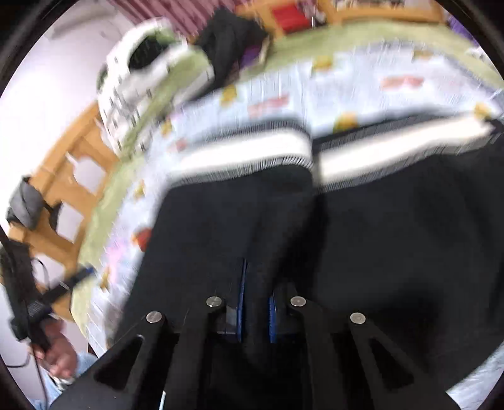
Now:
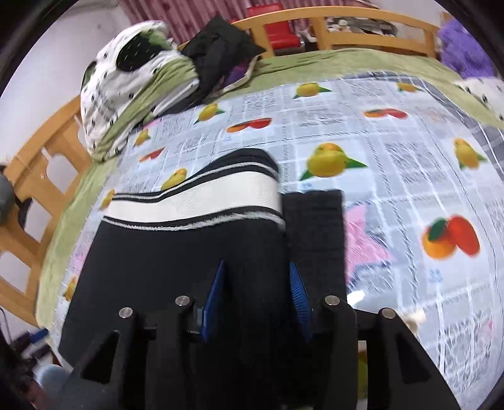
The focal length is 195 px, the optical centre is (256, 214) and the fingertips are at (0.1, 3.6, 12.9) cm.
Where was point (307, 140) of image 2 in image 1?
[326, 112]
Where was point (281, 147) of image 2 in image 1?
[302, 120]
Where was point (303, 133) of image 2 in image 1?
[322, 106]
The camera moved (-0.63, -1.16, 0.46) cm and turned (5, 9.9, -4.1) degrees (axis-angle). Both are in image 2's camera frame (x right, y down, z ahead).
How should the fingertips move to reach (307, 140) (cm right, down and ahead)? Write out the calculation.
Match in image 1: (326, 112)
Lens distortion: too large to triangulate
Depth by eye ≈ 26.1 cm
Right of the camera ≈ 7.4 cm
Down from the camera ≈ -10.7 cm
Offset = (right, down, depth) - fingertips = (7.4, -10.7, 26.1) - (0.1, 3.6, 12.9) = (7.3, -14.3, 13.2) cm
Between the fingers? no
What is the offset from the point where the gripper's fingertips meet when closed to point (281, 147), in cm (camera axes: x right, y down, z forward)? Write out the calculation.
Match in image 1: (302, 120)
Lens distortion: too large to triangulate
Depth by eye ≈ 26.8 cm
Right of the camera ≈ 3.6 cm
Down from the camera ≈ -9.7 cm
Offset = (right, down, depth) - fingertips = (3.6, -9.7, 26.8) - (0.1, 3.6, 12.9) = (3.5, -13.3, 13.9) cm
Between the fingers? no
